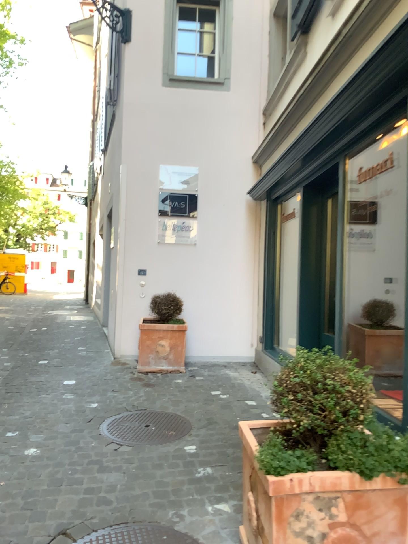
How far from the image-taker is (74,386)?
4410 mm

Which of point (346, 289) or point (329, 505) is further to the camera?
point (346, 289)

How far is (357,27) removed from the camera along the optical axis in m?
2.82

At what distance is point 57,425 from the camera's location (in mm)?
3453

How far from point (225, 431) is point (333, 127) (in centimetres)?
230

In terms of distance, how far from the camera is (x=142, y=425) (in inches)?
138

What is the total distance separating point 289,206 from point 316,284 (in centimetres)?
104

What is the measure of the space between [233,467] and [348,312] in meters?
1.37

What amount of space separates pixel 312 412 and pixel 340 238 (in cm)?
182

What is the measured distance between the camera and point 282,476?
161 centimetres

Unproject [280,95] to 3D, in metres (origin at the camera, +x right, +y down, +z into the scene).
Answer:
(0.80, -1.84, 4.77)

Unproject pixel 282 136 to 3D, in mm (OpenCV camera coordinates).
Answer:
(788, -1362, 4586)

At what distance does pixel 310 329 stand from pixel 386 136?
2158 millimetres

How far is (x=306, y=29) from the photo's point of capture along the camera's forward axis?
4.05 meters

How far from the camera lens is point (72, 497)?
8.07 feet

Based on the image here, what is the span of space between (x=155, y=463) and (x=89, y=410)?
1.14m

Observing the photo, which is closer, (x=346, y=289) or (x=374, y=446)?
(x=374, y=446)

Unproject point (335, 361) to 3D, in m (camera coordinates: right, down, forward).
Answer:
(0.54, 0.37, 1.87)

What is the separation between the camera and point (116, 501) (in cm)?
243

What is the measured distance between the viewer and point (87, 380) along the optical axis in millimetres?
4637
